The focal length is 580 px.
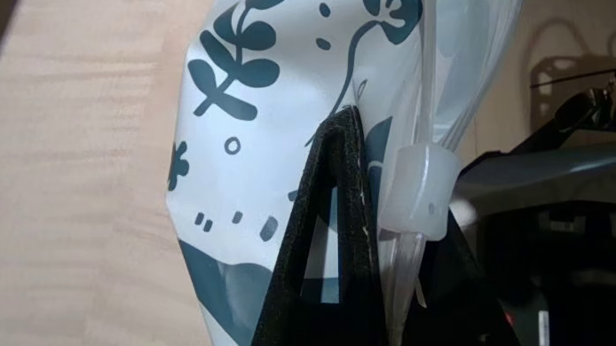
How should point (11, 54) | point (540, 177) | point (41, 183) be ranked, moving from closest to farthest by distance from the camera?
point (41, 183) → point (11, 54) → point (540, 177)

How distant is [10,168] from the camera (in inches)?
9.54

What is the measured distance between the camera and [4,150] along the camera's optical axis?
24.6 cm

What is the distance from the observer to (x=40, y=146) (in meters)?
0.245

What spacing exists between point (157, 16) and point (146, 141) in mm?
64

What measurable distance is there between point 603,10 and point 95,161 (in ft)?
4.021

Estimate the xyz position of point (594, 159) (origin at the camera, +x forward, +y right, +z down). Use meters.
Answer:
(0.754, 0.375, -0.018)

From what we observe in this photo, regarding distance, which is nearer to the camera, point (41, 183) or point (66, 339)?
point (66, 339)

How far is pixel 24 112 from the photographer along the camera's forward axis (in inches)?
9.92

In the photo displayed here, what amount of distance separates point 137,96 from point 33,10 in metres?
0.075

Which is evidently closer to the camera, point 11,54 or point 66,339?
point 66,339

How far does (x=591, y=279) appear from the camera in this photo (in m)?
0.742

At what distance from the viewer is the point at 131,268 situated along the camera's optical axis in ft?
0.734

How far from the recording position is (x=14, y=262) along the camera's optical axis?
8.96 inches

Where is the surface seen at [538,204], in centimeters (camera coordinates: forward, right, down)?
(78.4, 31.2, 4.2)

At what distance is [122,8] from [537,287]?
25.03 inches

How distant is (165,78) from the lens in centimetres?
25.3
